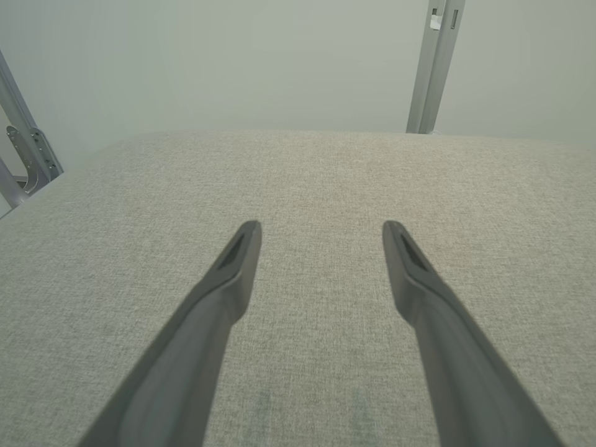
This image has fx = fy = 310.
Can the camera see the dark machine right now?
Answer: No.
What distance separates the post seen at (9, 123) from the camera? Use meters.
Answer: About 0.770 meters.
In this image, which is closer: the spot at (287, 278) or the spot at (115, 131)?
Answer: The spot at (287, 278).
